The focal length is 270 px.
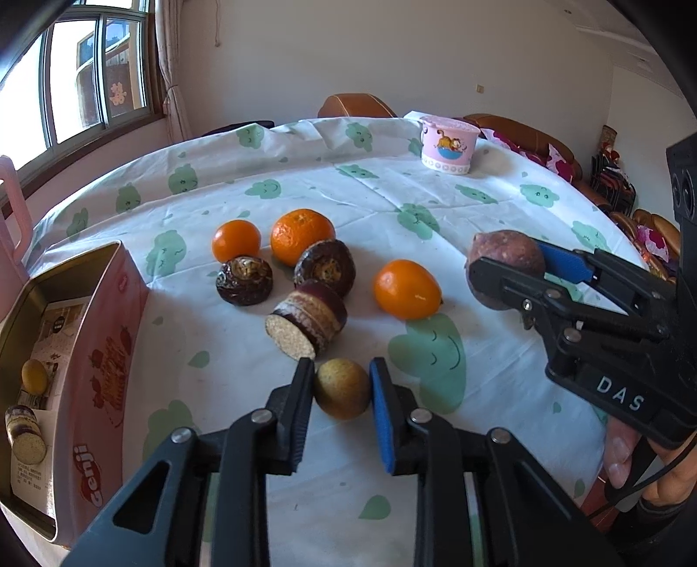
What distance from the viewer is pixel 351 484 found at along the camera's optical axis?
92 millimetres

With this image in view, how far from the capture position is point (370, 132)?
38.4 cm

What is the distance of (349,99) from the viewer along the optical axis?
114.1cm

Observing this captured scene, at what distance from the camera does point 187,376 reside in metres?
0.124

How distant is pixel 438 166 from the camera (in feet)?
1.215

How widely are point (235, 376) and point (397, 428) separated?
0.091 metres

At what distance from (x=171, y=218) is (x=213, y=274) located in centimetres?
13.7

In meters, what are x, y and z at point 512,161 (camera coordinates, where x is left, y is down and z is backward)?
(-0.297, -0.237, -0.345)

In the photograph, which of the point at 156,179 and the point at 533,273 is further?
the point at 156,179

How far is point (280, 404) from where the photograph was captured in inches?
3.36

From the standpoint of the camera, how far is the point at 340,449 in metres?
0.104

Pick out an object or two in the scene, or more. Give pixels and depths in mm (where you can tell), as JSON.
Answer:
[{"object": "pink tin", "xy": [109, 349]}, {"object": "small yellow-brown round fruit", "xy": [343, 388], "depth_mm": 101}, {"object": "small yellow fruit", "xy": [34, 375]}]

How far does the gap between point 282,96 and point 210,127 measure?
70.0cm

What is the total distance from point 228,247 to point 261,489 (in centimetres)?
16.0

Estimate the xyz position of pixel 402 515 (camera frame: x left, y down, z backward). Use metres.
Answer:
(-0.026, 0.090, -0.082)

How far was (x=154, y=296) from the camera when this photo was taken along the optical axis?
0.166 m

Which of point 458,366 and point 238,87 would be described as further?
point 238,87

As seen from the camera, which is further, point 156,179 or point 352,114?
point 352,114
